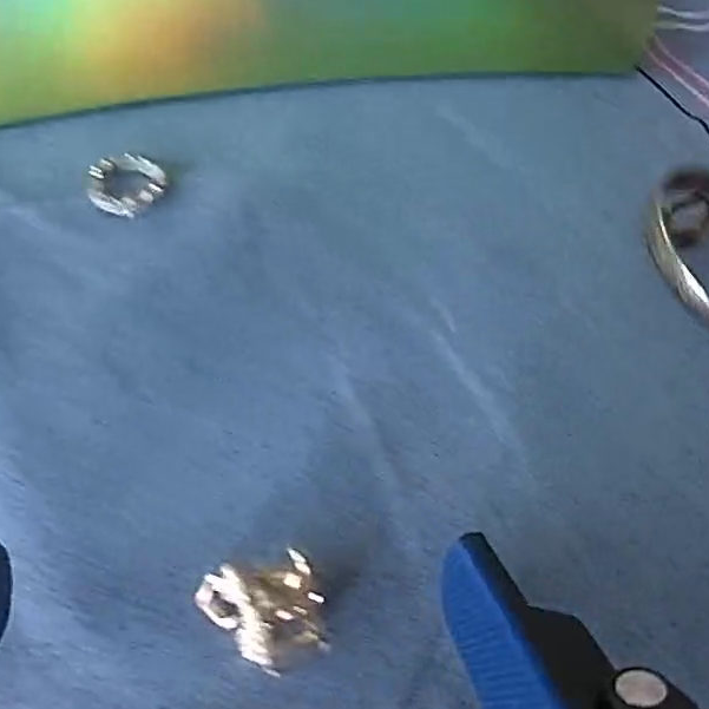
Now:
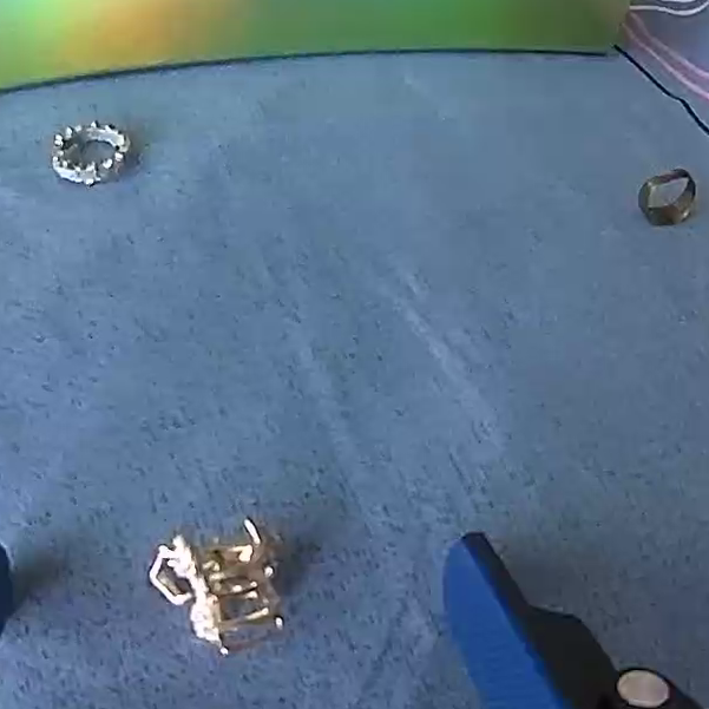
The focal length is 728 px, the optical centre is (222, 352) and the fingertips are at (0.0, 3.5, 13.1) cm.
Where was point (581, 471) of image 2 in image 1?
[606, 496]
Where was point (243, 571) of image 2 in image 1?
[288, 597]
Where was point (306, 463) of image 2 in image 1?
[347, 493]
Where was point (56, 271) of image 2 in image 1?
[99, 305]
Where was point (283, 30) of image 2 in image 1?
[314, 58]
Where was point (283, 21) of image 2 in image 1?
[314, 50]
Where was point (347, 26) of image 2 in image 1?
[376, 54]
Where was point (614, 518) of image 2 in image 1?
[637, 541]
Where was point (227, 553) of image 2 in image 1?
[272, 580]
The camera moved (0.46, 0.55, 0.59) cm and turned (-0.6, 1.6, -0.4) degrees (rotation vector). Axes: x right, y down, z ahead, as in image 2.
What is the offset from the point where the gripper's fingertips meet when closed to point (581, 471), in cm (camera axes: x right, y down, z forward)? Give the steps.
Match in image 1: (606, 496)
Lens distortion: too large to triangulate
Depth by eye ≈ 13.9 cm
Right of the camera ≈ 7.6 cm
Down from the camera ≈ 2.5 cm
From the fingertips = (right, down, depth) - fingertips = (7.6, 2.5, 13.9) - (0.0, 3.5, 13.1) = (7.6, -1.0, 0.8) cm
Between the fingers? no
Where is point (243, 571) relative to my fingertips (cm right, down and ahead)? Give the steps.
Match in image 1: (288, 597)
Lens distortion: too large to triangulate
Depth by eye ≈ 11.2 cm
Right of the camera = (x - centre x) * depth / focal length = (243 - 222) * 11.2 / 728 = 0.3 cm
Down from the camera = (y - centre y) * depth / focal length = (571 - 352) * 11.2 / 728 = 3.4 cm
From the fingertips = (right, down, depth) - fingertips = (0.3, 3.4, 11.2) - (0.0, 3.5, 13.1) = (0.3, -0.1, -1.9) cm
Between the fingers? yes
